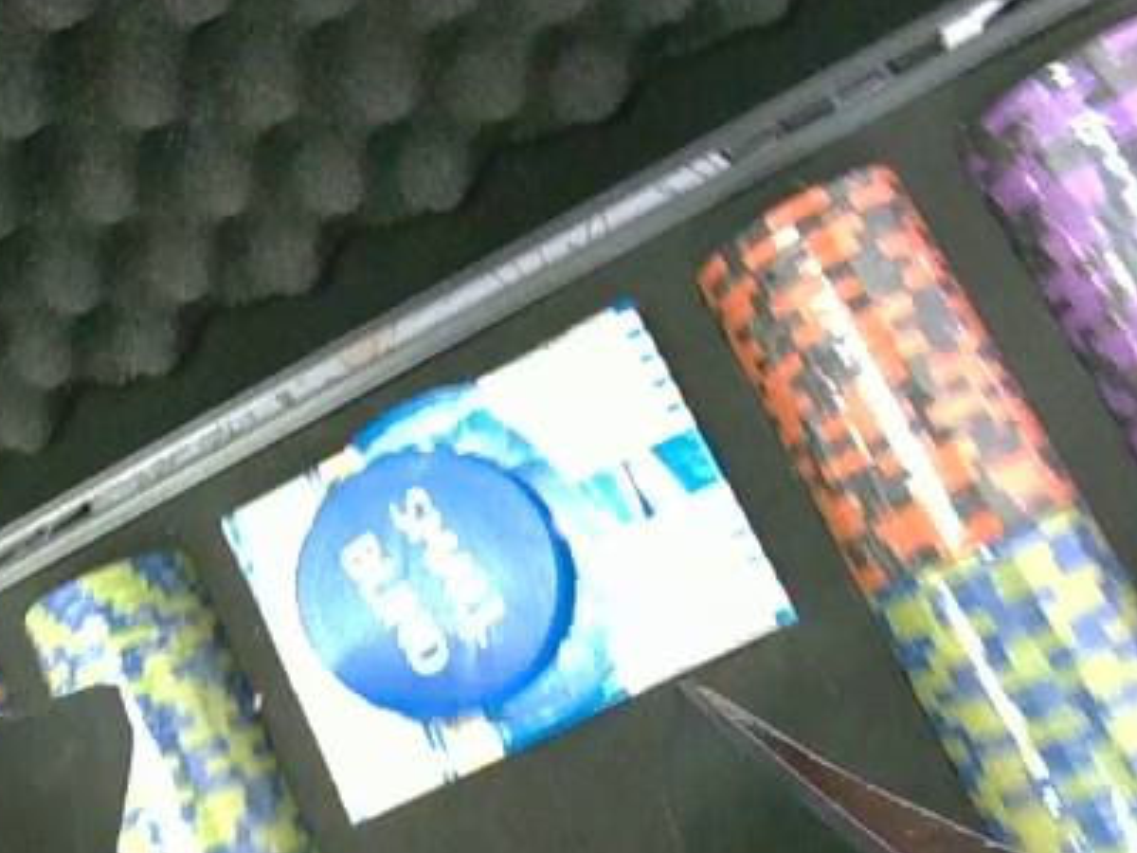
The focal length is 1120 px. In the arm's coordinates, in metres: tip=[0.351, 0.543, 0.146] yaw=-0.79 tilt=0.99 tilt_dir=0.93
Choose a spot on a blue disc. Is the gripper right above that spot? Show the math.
Blue disc: at (433, 564)
Where the gripper would land: (452, 708)
Offset right in the image ≈ -0.003 m
Offset up in the image ≈ 0.025 m
Image right, in the arm's axes = (cos(yaw), sin(yaw)) = (cos(-0.79), sin(-0.79)) = (0.704, -0.710)
Image up, in the arm's axes = (-sin(yaw), cos(yaw)) = (0.710, 0.704)
Move = offset right × image right + offset up × image up = -0.003 × (0.704, -0.710) + 0.025 × (0.710, 0.704) = (0.016, 0.020) m
Goal = tip + move = (0.351, 0.543) + (0.016, 0.020) = (0.367, 0.563) m
Length of the move = √(0.016² + 0.020²) = 0.026 m
Lined up (within 0.02 m)? 0.026 ≥ 0.02, so no
